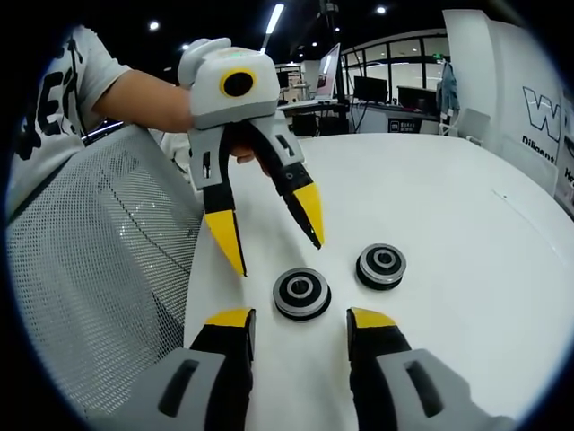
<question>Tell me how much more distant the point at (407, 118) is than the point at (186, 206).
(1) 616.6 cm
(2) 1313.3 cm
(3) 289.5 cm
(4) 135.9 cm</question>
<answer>4</answer>
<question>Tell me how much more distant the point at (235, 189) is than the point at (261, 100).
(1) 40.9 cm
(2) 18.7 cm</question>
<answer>2</answer>
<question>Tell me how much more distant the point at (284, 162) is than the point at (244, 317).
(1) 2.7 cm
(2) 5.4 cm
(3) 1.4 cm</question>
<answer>2</answer>
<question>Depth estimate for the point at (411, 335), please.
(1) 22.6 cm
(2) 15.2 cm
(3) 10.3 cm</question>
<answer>3</answer>
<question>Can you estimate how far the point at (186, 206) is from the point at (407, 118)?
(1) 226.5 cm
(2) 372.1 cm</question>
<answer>1</answer>
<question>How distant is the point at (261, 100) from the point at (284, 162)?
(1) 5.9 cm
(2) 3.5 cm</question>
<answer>1</answer>
